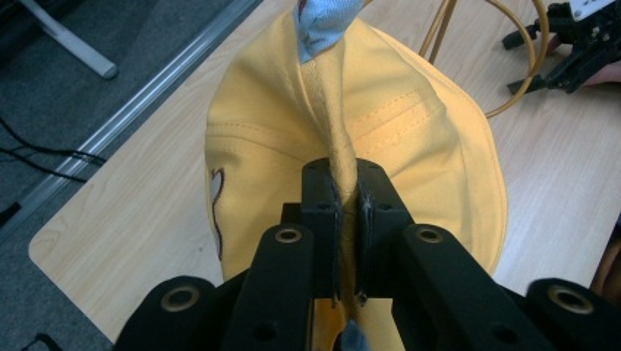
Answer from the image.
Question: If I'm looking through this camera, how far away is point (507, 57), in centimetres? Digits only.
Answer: 47.7

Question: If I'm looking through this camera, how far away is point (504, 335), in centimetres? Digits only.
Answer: 4.8

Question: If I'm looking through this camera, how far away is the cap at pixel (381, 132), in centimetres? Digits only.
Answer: 13.2

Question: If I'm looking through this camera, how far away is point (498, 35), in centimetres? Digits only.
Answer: 49.3

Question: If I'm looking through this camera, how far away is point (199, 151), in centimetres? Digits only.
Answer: 45.4

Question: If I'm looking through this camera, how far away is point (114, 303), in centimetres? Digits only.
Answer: 39.0

